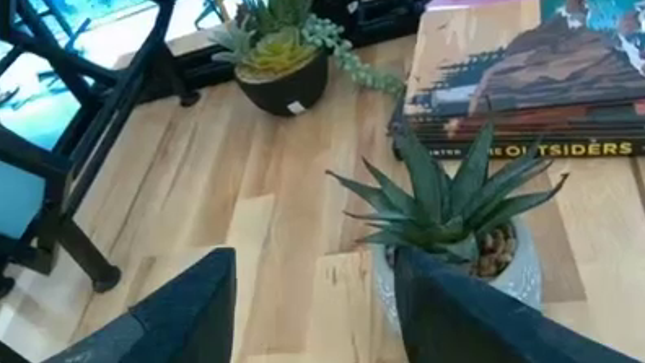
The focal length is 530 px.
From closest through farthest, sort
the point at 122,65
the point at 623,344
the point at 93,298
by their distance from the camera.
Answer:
the point at 623,344 → the point at 93,298 → the point at 122,65

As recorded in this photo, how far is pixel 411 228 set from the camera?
1.011 feet

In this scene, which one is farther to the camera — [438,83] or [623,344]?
[438,83]

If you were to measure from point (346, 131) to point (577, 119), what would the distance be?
210 mm

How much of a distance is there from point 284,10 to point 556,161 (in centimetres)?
30.1

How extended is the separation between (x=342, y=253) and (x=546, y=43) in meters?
0.247

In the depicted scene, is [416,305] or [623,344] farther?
[623,344]

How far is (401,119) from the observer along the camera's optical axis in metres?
0.481

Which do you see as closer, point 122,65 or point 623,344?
point 623,344

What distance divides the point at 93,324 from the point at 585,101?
43.5cm

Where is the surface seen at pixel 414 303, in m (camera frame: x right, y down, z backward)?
(0.016, 0.022, -0.097)

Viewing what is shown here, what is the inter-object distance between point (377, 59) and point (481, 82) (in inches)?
7.62

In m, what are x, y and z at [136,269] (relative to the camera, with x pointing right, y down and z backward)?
(-0.177, 0.083, -0.483)

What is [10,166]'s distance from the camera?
15.01 inches

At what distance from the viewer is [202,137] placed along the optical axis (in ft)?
2.007

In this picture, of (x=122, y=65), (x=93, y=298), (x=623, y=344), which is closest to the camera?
(x=623, y=344)

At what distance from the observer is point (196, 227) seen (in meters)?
0.499

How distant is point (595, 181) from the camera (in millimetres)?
411

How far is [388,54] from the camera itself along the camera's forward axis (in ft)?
2.041

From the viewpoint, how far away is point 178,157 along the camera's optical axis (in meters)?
0.597

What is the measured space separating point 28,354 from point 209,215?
0.204 metres

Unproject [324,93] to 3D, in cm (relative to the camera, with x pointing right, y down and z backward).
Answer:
(0.1, -9.9, -59.9)

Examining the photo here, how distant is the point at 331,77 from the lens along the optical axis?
0.622m
